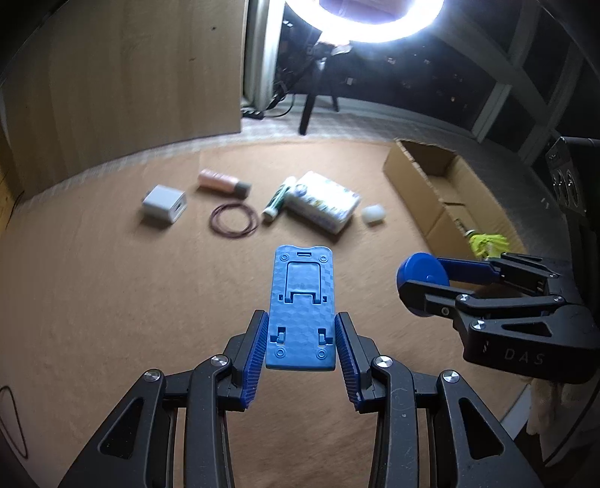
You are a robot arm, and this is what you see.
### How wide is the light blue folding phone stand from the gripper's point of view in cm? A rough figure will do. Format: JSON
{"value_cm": 4}

